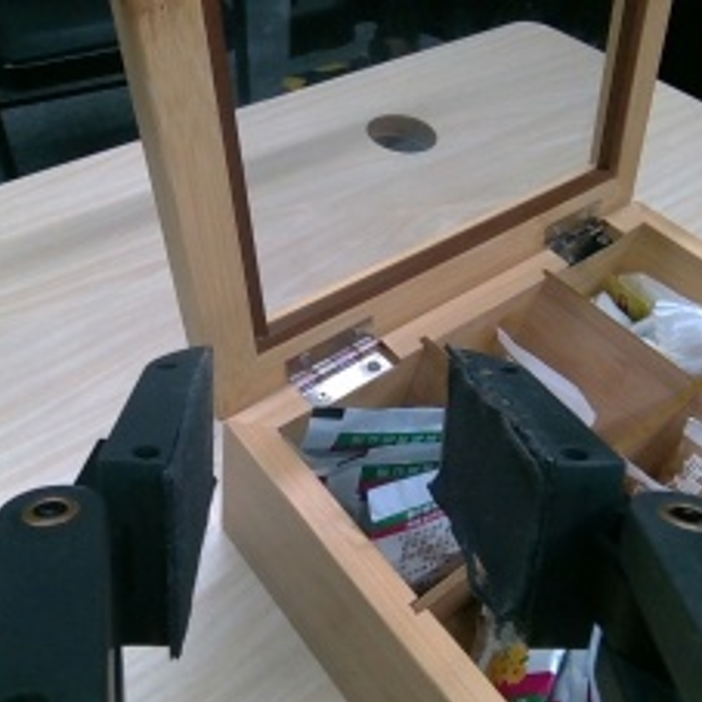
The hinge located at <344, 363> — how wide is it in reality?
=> 1.8 cm
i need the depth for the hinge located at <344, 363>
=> 23.3 cm
